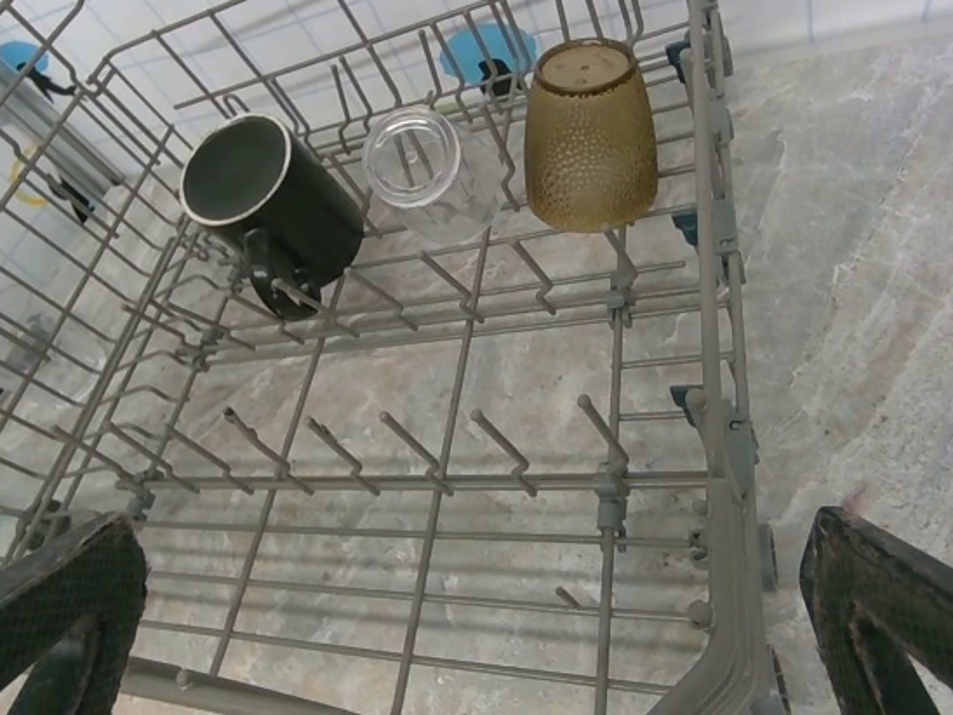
The black mug seen at (254, 185) sits toward which compass direction, west or east, if this photo was taken with the camera level and looking north?
A) west B) east
A) west

Suppose the gripper grabbed at its current spot and missed the black mug seen at (254, 185); from the camera's view, was the miss to the right or left of the black mug seen at (254, 185)?
A) left B) right
B) right

